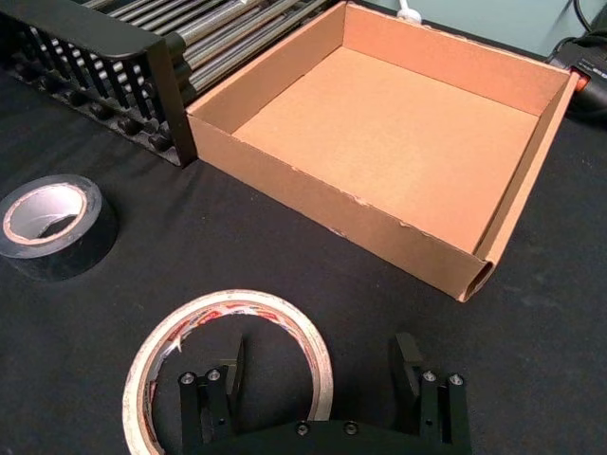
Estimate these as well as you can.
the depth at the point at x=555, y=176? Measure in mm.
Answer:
The point at x=555, y=176 sits about 258 millimetres away.
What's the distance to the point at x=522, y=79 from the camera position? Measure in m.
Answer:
Somewhere near 0.288 metres.
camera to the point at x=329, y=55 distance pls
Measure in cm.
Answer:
Maybe 34.8 centimetres.
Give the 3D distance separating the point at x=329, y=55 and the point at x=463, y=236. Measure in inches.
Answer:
Somewhere around 8.7 inches.
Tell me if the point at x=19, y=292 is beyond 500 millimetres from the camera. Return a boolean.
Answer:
False
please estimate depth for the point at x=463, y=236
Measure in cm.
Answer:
Looks like 22.6 centimetres.
